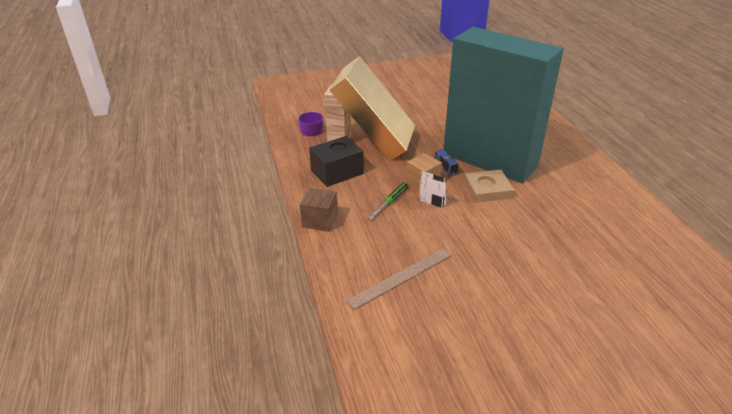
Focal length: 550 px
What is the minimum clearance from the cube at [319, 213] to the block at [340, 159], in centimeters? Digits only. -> 6.8
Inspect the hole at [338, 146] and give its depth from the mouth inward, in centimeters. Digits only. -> 0.4
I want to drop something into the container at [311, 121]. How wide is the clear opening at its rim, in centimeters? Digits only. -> 4.7
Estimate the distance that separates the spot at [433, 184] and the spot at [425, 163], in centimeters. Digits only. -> 6.2
